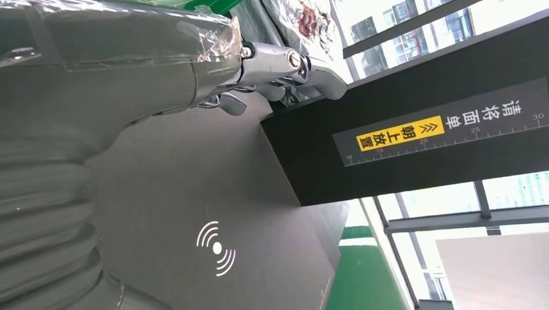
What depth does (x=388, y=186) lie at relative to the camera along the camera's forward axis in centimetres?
36.8

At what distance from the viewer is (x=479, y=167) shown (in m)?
0.311

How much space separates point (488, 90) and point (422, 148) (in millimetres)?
87

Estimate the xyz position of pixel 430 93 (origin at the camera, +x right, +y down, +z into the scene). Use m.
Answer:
(0.166, -0.067, 0.297)

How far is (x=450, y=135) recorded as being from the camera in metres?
0.308

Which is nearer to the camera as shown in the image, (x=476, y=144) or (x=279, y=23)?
(x=476, y=144)

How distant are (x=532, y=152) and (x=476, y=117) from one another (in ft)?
0.216

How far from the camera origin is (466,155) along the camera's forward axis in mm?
311

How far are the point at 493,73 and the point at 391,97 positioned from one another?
95 millimetres

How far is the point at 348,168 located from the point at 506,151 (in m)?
0.172

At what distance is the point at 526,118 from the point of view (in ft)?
0.896

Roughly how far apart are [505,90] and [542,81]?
0.088ft

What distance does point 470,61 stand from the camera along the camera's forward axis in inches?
10.64

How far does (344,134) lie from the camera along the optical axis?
360 millimetres

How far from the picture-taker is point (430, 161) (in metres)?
0.330

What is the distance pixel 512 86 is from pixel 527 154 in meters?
0.076

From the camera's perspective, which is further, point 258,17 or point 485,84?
point 258,17

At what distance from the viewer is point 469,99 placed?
28.5 centimetres

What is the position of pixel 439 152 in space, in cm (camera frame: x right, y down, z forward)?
(19.0, -0.4, 32.1)

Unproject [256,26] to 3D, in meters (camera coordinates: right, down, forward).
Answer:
(-0.032, -0.217, 0.462)

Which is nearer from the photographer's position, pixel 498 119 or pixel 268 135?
pixel 498 119
